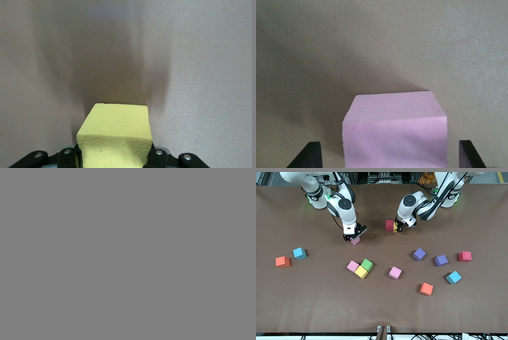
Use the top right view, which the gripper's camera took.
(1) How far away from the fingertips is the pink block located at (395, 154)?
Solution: 0.029 meters
